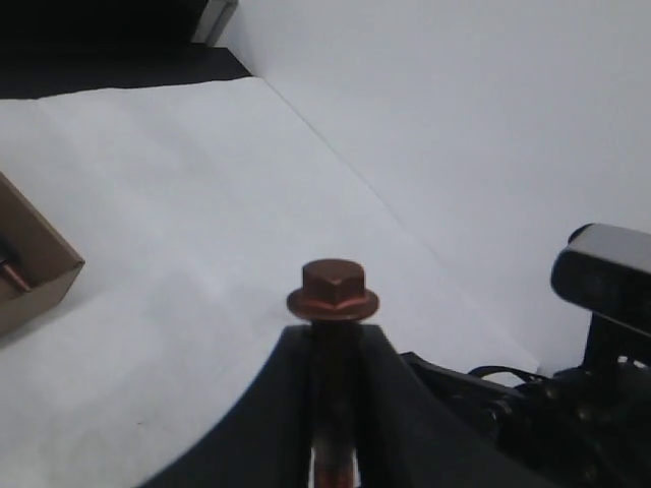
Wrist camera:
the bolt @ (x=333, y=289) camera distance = 98 mm
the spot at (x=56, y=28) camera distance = 522 mm
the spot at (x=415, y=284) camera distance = 593 mm
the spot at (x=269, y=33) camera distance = 661 mm
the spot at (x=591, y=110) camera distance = 485 mm
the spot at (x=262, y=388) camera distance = 87 mm
